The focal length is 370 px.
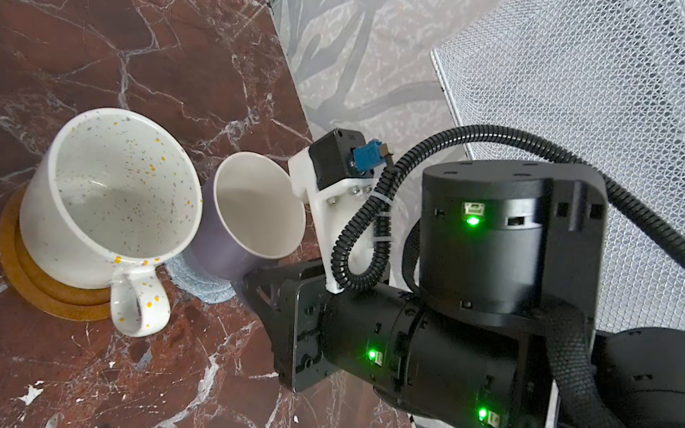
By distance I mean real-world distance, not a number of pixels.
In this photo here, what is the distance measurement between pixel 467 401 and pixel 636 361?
0.067 metres

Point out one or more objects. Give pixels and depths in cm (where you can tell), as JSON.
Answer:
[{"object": "round brown coaster", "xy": [57, 294], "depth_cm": 22.9}, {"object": "grey-blue woven coaster", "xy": [204, 286], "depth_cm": 32.7}, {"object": "lavender cup", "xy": [246, 220]}, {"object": "white speckled cup", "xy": [108, 209], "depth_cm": 27.2}]

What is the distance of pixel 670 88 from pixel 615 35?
0.224 ft

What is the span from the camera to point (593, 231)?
0.150m

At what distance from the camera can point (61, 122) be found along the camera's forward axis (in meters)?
0.275

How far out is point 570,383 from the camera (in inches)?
5.96

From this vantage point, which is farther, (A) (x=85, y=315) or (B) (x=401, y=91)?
(B) (x=401, y=91)

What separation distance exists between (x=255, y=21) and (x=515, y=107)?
1.154 ft

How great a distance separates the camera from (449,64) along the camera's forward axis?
0.415 meters

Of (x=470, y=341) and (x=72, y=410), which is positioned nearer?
(x=470, y=341)

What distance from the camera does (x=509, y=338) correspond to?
17.6cm

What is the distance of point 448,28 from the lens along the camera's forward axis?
0.520 meters

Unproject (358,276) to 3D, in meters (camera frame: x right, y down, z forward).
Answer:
(0.007, 0.035, 0.223)

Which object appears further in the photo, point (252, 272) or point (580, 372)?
point (252, 272)

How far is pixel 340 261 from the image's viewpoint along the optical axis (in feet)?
0.709

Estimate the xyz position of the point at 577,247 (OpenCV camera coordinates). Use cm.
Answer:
(8.5, 1.3, 15.3)

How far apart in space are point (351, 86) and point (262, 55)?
14.9cm

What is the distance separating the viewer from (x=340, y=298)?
0.228 m
